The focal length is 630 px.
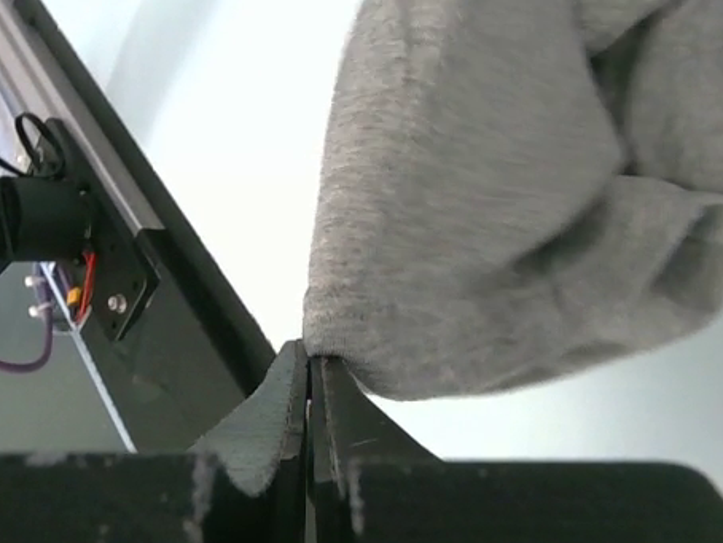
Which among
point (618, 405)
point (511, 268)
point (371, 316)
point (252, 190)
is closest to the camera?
point (371, 316)

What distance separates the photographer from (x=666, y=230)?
21.1cm

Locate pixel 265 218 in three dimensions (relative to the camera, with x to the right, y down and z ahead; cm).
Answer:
(-6.0, -3.4, 36.8)

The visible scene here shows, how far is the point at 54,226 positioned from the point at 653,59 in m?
0.381

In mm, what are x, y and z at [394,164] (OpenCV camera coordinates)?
(7, -27, 153)

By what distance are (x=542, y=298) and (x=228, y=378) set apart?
23.0cm

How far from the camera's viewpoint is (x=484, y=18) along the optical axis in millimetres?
179

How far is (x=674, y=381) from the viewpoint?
0.791 feet

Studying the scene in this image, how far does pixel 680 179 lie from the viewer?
228 mm

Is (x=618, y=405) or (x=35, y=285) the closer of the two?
(x=618, y=405)

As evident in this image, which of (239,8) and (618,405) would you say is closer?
(618,405)

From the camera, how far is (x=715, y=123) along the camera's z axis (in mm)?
222

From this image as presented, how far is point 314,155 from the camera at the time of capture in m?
0.345

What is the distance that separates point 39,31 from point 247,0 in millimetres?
285

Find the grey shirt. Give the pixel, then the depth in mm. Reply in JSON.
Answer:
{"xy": [513, 193], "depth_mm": 186}

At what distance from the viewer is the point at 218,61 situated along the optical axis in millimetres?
391

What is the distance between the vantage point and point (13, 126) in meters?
0.542

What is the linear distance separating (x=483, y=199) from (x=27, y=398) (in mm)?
519
